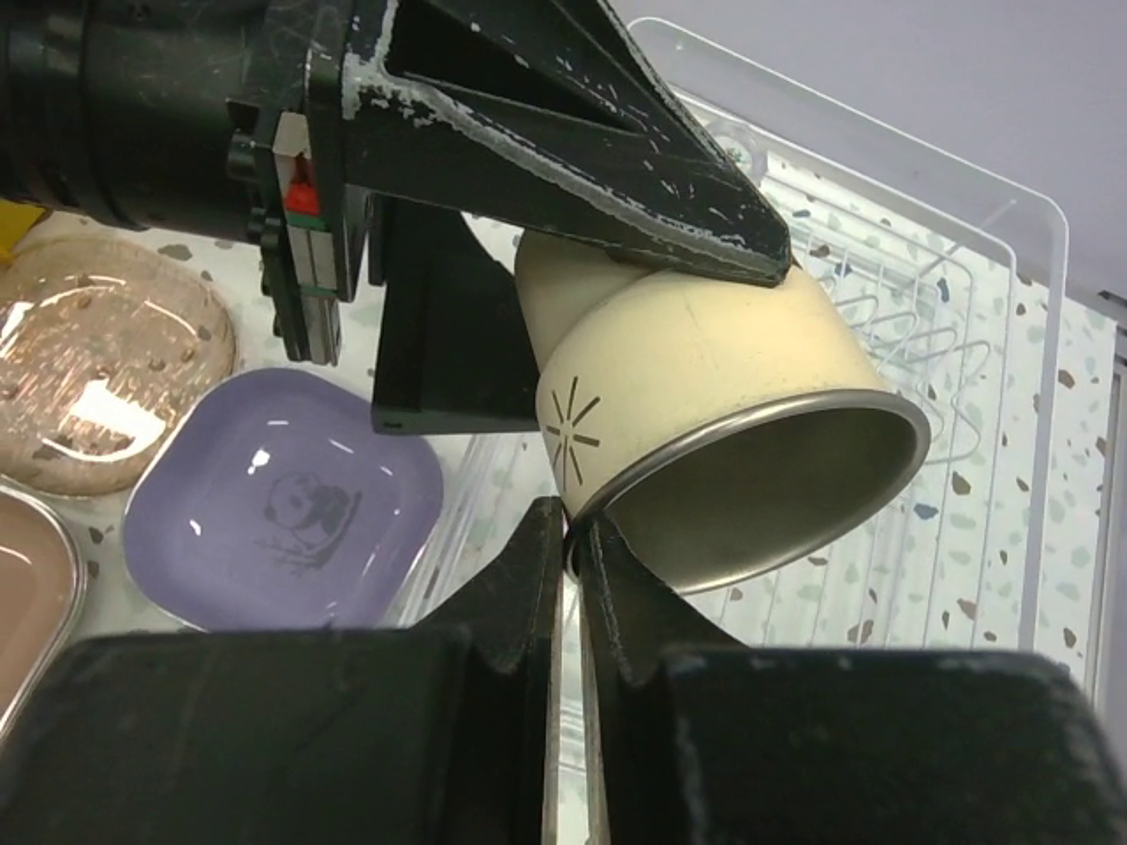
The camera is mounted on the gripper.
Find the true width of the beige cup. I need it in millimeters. 80 millimetres.
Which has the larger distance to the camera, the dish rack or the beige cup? The dish rack.
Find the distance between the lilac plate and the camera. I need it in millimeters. 389 millimetres.
